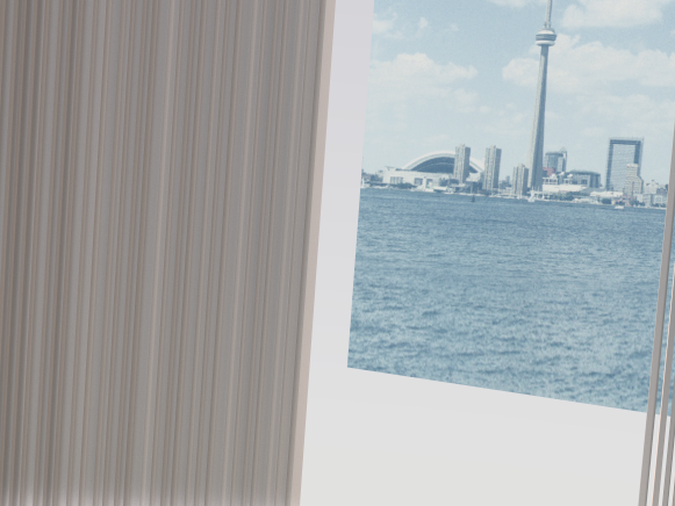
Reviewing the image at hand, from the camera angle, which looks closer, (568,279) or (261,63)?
(261,63)

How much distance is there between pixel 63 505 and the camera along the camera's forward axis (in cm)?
263

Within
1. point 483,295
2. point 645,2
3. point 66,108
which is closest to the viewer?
point 66,108

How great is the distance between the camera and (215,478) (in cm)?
267

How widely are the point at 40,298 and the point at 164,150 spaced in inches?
19.4

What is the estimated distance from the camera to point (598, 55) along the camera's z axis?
101 feet

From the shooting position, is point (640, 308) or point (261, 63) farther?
point (640, 308)

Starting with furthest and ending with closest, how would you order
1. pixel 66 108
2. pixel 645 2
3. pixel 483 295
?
pixel 483 295, pixel 645 2, pixel 66 108

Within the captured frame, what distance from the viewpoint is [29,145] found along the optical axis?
8.30 feet

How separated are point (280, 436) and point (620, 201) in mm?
29447

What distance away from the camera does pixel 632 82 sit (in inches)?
1203

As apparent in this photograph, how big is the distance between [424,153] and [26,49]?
1216 inches

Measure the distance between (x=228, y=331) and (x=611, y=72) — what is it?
97.9 ft

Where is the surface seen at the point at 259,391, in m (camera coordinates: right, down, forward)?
(-0.20, 0.36, 2.65)

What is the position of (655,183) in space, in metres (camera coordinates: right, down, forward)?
(9.23, -2.01, 30.39)

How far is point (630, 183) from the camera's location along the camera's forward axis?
101 ft

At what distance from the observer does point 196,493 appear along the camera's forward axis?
265 cm

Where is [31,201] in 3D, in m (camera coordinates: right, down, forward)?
(-0.77, -0.13, 2.56)

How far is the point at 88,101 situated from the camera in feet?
8.34

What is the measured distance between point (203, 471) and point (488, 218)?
30.2 metres

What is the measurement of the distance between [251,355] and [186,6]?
0.90m

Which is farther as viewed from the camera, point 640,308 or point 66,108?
point 640,308

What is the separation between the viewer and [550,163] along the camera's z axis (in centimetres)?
3155
